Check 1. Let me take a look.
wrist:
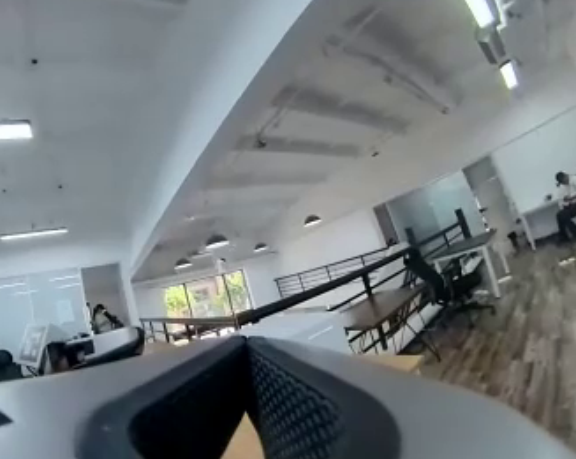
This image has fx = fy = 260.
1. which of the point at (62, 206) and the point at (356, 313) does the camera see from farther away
the point at (62, 206)
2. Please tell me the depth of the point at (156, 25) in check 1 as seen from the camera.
about 1.86 m
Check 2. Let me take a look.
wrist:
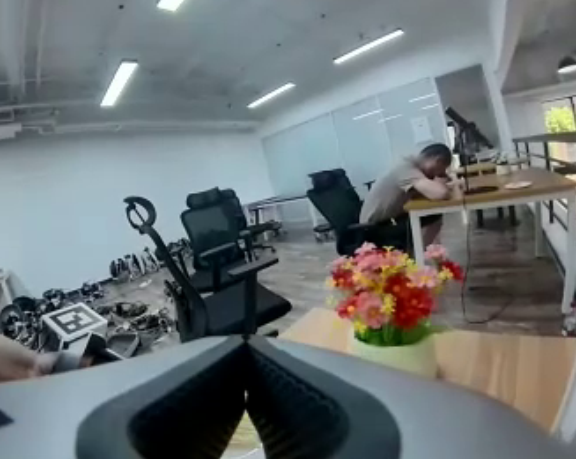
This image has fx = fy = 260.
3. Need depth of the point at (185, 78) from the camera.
about 4.64 m
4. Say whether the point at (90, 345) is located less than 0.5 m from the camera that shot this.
yes
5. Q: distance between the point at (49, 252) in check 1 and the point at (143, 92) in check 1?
about 4.20 m
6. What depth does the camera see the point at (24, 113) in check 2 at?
about 2.75 m
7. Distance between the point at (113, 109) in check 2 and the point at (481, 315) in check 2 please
about 5.94 m
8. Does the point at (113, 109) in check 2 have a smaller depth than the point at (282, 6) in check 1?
no
